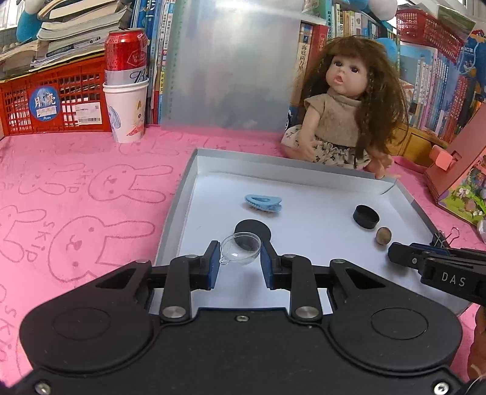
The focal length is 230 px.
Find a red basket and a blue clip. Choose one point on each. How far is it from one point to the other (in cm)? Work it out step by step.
Red basket: pixel (76, 83), depth ≈ 29.9 cm
Blue clip: pixel (265, 203), depth ≈ 23.0 cm
Offset across the image ≈ 39.2 cm
Depth offset = 29.9 − 23.0 = 6.9 cm
Distance = √(offset across the image² + depth offset²) = √(39.2² + 6.9²) = 39.8 cm
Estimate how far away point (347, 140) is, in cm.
33.2
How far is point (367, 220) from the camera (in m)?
0.23
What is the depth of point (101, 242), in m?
0.17
